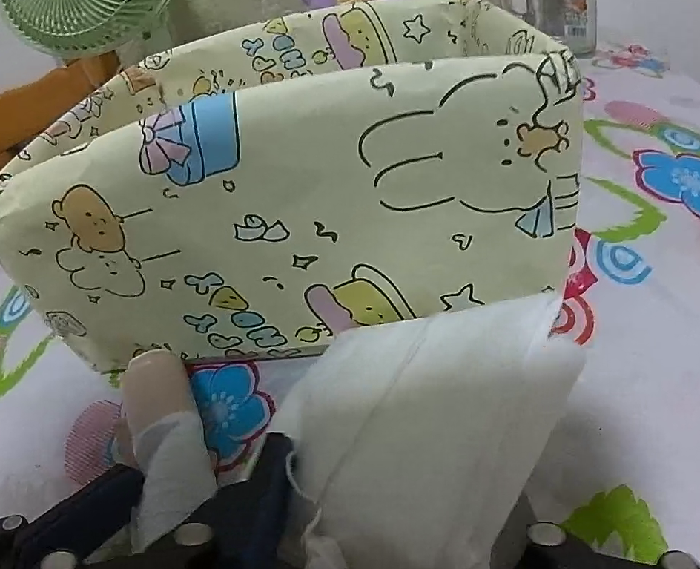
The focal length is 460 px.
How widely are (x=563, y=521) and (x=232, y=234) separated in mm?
121

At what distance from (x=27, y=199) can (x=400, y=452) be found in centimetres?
12.3

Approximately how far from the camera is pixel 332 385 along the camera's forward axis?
11.1 centimetres

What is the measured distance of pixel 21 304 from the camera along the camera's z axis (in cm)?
25.2

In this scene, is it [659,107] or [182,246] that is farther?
[659,107]

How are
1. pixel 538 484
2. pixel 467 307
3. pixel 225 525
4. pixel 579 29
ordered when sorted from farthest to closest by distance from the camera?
1. pixel 579 29
2. pixel 467 307
3. pixel 538 484
4. pixel 225 525

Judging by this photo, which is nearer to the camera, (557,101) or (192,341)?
(557,101)

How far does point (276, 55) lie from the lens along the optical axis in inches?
8.56

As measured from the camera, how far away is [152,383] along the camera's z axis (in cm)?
14.4

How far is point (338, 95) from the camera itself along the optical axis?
0.304 feet

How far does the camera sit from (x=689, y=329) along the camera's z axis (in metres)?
0.138

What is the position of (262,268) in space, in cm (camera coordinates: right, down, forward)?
(-2.5, -0.5, 12.9)

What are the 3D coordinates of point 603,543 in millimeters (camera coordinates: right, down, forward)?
(69, 69, 96)

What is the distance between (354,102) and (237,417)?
112 millimetres

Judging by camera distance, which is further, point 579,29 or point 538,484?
point 579,29

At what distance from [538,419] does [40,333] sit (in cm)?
25.7

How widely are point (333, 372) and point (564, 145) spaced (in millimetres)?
81

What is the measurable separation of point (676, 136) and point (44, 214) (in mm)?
350

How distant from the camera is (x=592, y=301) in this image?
15.8 centimetres

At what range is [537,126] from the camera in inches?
3.73

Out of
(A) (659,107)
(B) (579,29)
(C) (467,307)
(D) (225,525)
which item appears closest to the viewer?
(D) (225,525)

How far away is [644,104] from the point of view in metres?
0.287

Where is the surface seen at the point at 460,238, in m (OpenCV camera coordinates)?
(0.029, -0.012, 0.119)
